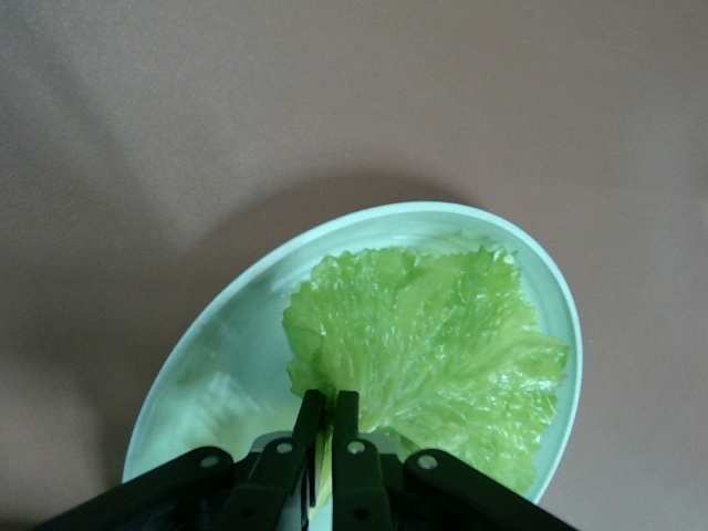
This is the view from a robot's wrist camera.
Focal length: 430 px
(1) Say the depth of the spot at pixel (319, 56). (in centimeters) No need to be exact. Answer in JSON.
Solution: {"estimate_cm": 15}
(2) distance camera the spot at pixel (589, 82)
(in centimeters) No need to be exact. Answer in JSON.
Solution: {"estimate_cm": 20}
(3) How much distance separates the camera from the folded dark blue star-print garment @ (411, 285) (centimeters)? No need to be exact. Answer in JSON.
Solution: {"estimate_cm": null}
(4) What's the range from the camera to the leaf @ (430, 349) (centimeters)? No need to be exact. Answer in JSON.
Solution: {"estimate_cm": 16}
